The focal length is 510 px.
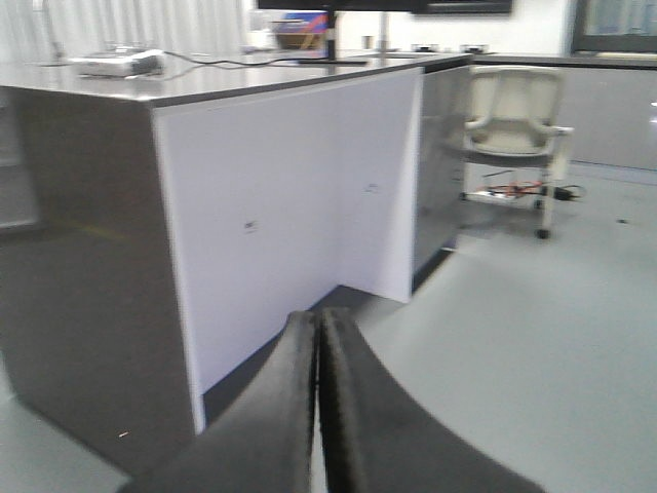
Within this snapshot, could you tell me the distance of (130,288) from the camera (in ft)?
3.256

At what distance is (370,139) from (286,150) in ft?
1.297

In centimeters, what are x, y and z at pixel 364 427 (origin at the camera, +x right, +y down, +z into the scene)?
(0.7, 2.9, 7.1)

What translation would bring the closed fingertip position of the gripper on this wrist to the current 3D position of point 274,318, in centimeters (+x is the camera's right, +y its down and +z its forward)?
(-14.6, 30.1, 165.2)

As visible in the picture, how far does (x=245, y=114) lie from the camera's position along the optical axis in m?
1.408

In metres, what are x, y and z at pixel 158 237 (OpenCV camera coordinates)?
(-0.279, 0.024, 0.901)

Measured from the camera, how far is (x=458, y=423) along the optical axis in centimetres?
140.0

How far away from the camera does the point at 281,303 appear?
1794mm

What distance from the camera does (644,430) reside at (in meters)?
1.365

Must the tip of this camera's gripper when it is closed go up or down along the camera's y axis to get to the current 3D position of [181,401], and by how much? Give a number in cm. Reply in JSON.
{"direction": "down", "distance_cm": 32.7}

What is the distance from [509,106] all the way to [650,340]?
1.264 metres

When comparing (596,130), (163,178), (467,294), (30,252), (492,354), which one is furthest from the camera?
(596,130)

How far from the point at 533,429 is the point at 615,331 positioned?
2.196 ft

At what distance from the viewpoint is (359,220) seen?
202.3 cm

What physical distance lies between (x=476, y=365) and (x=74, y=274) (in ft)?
3.999

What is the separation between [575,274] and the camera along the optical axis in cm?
223.3

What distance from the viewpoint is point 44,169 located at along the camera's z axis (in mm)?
1006

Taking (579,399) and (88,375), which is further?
(579,399)

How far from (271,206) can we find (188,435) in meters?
0.755

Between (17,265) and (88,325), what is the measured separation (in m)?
0.250

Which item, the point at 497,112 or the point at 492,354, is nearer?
the point at 492,354

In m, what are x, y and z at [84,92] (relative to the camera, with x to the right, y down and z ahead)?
(-0.401, -0.228, 0.885)

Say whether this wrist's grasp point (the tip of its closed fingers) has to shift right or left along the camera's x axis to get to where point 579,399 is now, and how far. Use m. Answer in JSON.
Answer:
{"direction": "right", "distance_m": 0.766}

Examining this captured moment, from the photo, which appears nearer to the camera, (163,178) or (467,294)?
(163,178)

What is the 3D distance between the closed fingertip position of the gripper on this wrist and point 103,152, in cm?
87.6

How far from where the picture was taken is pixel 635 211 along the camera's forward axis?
2.986 metres

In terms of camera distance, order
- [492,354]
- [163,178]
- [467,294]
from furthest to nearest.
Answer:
[467,294] → [492,354] → [163,178]
